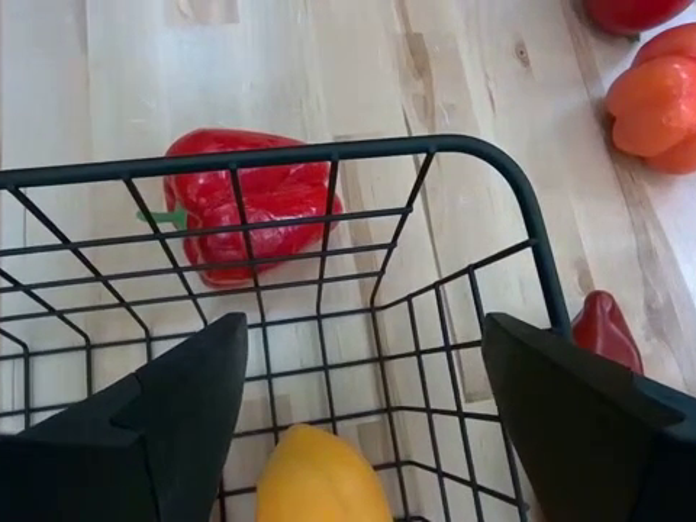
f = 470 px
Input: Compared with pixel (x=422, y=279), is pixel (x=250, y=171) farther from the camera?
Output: No.
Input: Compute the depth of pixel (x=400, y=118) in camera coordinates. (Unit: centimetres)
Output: 27.3 centimetres.
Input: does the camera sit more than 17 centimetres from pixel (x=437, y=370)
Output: Yes.
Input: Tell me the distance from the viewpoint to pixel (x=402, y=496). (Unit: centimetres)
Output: 22.3 centimetres.
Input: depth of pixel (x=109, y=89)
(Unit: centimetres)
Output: 25.5 centimetres.
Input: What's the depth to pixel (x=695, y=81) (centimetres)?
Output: 23.4 centimetres.
